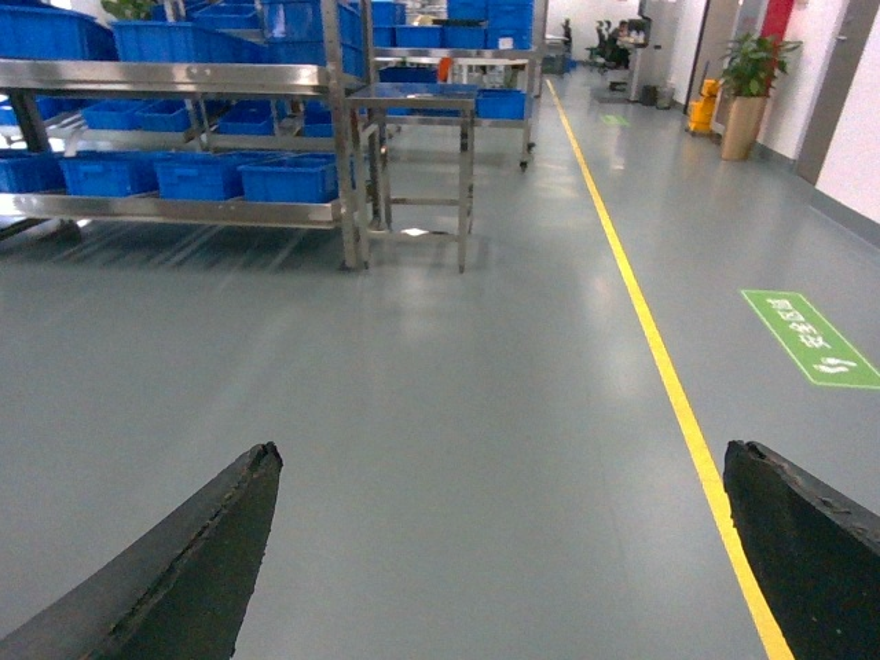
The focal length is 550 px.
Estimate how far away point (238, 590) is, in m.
0.086
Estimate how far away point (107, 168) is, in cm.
248.7
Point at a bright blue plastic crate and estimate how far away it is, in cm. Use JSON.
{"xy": [25, 171], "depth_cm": 248.6}
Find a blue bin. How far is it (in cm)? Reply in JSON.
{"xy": [142, 40], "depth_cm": 217.7}
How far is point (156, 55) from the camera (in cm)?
219.8
